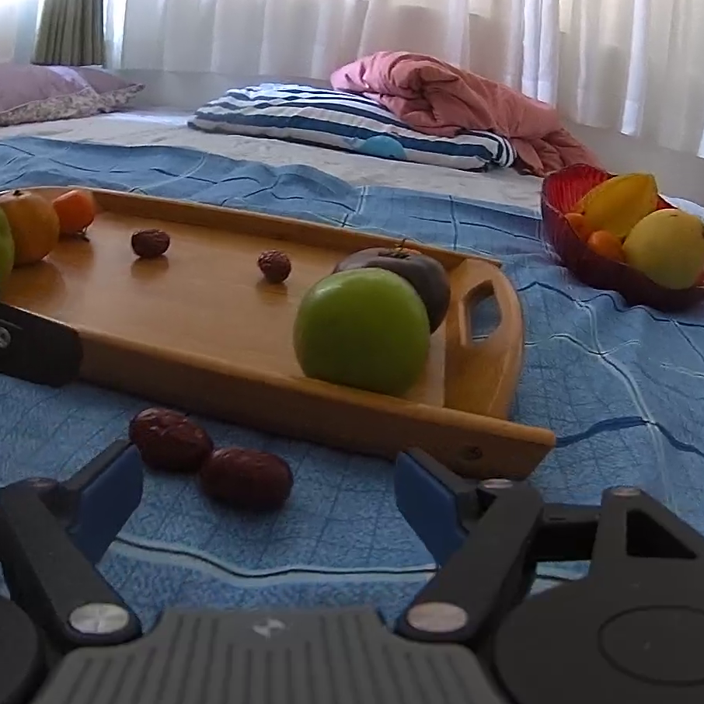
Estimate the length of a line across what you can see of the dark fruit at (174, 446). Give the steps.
Actual size: about 3.0 cm
Edges: (134, 416), (200, 466)
Apparent size = sqrt((200 - 134)^2 + (466 - 416)^2) = 83 px
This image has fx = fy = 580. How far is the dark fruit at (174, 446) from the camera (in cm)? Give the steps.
Distance from the camera = focal length * actual size / apparent size = 580 * 3.0 / 83 = 21.0 cm
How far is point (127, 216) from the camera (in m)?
0.484
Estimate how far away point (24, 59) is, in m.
1.662
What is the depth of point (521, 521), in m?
0.078
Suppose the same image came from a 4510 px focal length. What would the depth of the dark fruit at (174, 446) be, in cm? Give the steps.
Distance from the camera = focal length * actual size / apparent size = 4510 * 3.0 / 83 = 163.0 cm
